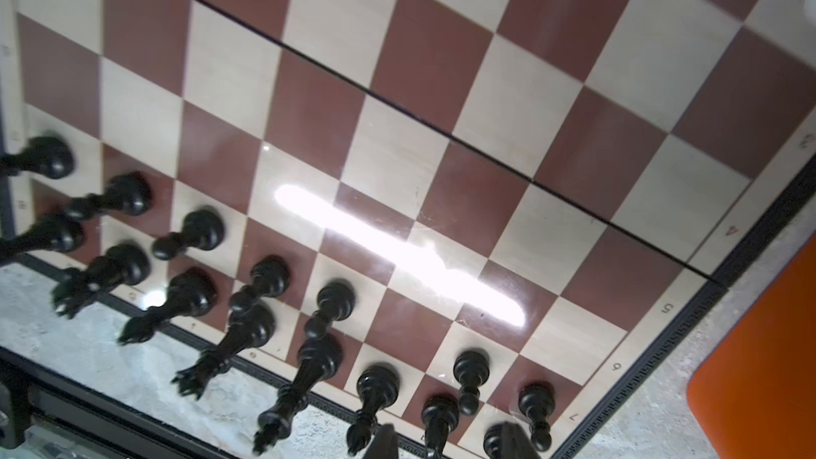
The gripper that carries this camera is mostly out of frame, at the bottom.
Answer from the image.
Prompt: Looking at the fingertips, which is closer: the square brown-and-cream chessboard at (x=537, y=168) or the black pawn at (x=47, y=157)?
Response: The square brown-and-cream chessboard sits closer.

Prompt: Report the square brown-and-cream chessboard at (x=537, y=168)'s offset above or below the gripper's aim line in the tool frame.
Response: It's 0.058 m up.

